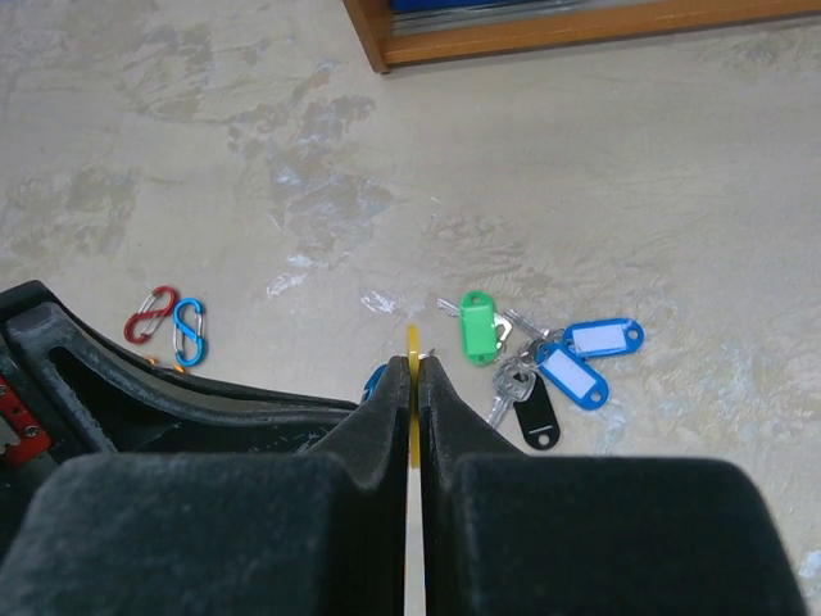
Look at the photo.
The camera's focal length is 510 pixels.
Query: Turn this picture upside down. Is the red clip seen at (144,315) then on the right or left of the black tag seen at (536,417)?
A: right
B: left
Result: A
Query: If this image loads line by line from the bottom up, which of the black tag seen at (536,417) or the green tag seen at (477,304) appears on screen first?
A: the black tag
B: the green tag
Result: A
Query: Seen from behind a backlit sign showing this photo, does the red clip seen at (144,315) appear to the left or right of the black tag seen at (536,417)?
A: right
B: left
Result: A
